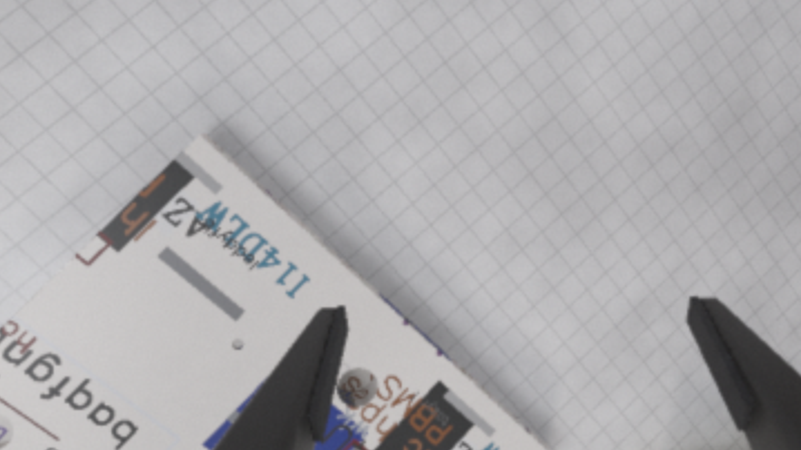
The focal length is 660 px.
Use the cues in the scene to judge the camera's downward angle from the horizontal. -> 78°
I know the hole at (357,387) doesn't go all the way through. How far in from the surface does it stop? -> 2 cm
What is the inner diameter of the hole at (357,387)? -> 2 cm
